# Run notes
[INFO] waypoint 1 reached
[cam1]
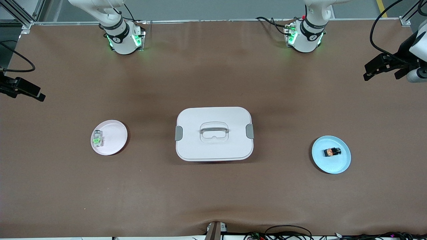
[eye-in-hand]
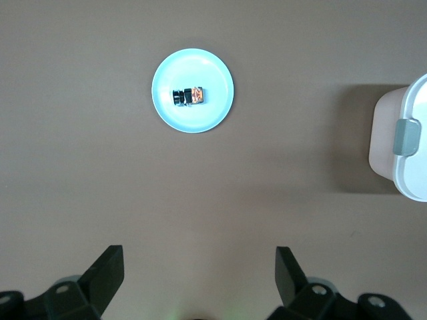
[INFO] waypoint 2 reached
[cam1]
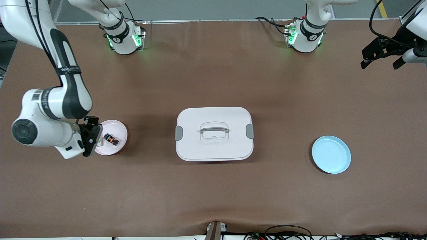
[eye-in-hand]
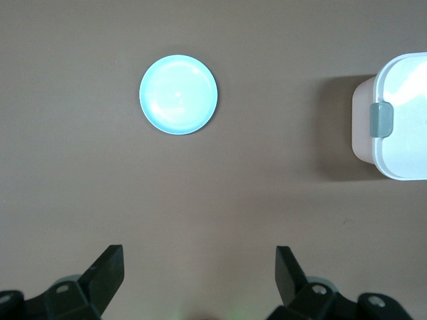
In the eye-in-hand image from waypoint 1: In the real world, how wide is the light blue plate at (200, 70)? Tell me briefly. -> Approximately 185 mm.
